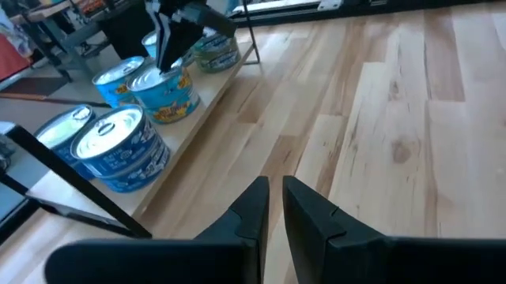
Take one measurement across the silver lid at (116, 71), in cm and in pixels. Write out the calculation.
Physical span ≈ 8.4 cm
Opposite edges: (94, 83), (143, 58)
Span in pixels = √((143 − 94)² + (83 − 58)²) = 55 px
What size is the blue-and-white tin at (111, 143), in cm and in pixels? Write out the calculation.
Physical span ≈ 7.7 cm
Opposite edges: (83, 162), (148, 120)
Span in pixels = √((148 − 83)² + (162 − 120)²) = 77 px
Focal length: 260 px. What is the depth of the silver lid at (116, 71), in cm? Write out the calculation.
Depth = focal length × physical span ÷ span in pixels = 260 × 8.4 ÷ 55 = 39.7 cm
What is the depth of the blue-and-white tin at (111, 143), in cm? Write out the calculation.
Depth = focal length × physical span ÷ span in pixels = 260 × 7.7 ÷ 77 = 26.0 cm
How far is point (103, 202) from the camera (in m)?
0.237
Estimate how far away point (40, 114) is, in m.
2.765
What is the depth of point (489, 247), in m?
0.035
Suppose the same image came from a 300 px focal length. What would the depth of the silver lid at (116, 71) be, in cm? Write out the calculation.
Depth = focal length × physical span ÷ span in pixels = 300 × 8.4 ÷ 55 = 45.8 cm
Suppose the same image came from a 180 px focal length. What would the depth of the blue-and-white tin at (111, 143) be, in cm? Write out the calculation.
Depth = focal length × physical span ÷ span in pixels = 180 × 7.7 ÷ 77 = 18.0 cm
